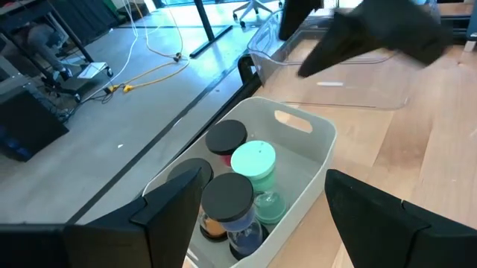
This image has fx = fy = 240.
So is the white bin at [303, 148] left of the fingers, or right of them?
Right.
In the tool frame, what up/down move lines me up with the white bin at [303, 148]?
2.9 inches down.
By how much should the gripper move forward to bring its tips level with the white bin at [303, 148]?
8.2 inches.
